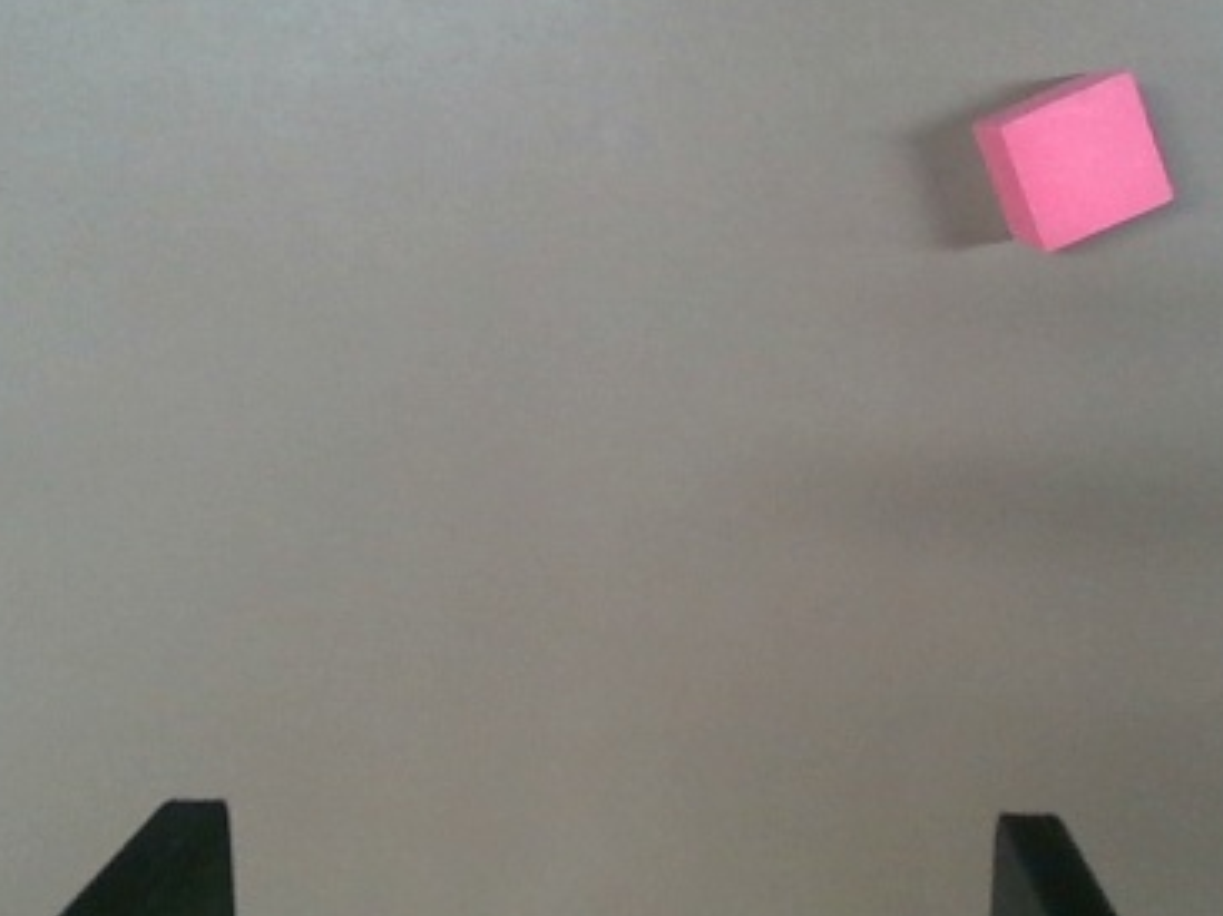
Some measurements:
the pink cube seen at (1074, 155) how wide
Around 6.8 cm, I'd say.
For this image, determine the depth of the pink cube seen at (1074, 155).
55.8 cm.
